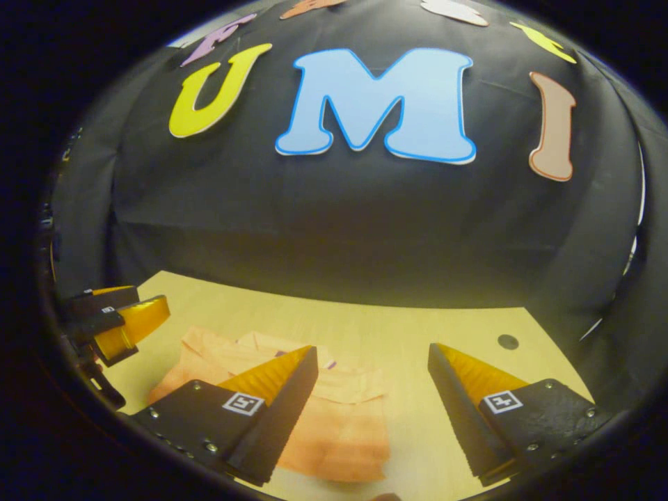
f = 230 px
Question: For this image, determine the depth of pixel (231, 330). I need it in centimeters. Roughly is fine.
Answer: Approximately 39 centimeters.

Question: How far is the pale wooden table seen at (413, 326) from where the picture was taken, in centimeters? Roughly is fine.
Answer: Around 42 centimeters.

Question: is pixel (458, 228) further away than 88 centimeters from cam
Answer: No

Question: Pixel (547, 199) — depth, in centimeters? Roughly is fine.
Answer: I'd estimate 29 centimeters.

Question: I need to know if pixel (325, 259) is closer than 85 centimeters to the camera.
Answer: Yes

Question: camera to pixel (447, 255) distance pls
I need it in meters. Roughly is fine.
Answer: The depth is 0.40 meters.

